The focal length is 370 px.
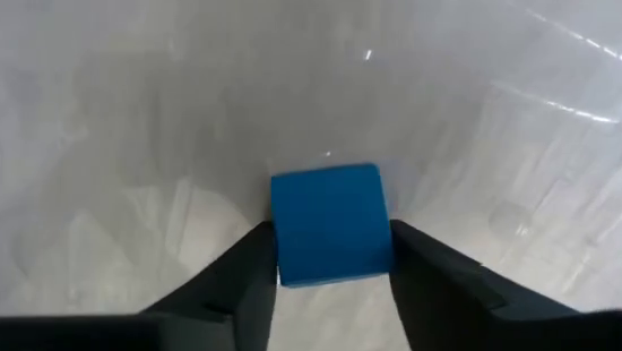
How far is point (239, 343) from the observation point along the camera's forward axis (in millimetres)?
61

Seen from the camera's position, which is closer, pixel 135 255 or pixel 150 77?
pixel 150 77

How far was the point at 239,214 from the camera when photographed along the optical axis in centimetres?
10.5

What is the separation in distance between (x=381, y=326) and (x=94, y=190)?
0.101 metres

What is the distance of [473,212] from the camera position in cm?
11.2

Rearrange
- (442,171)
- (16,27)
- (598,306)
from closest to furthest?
(16,27) → (442,171) → (598,306)

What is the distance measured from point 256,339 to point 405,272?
0.041m

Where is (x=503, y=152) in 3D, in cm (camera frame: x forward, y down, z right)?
(10.4, -0.7, 5.4)

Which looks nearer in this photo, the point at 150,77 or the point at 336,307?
the point at 150,77

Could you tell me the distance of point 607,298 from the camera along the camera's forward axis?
0.134 meters

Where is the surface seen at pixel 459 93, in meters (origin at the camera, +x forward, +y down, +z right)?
(0.095, -0.021, 0.038)

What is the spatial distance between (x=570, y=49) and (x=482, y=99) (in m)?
0.024

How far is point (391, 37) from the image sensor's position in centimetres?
8.8

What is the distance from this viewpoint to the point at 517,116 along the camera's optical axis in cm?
10.0

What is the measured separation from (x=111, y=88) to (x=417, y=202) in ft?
0.284

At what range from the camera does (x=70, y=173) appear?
95 millimetres

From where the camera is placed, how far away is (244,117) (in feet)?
0.304

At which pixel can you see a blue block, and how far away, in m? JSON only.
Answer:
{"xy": [330, 222], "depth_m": 0.095}
